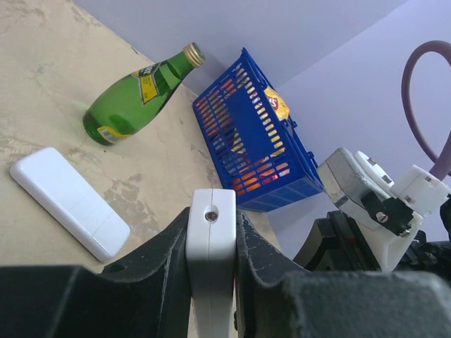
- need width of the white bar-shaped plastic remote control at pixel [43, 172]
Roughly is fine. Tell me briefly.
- About 5 cm.
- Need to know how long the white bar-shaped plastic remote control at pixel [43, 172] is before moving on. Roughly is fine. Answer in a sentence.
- I make the white bar-shaped plastic remote control at pixel [43, 172] about 13 cm.
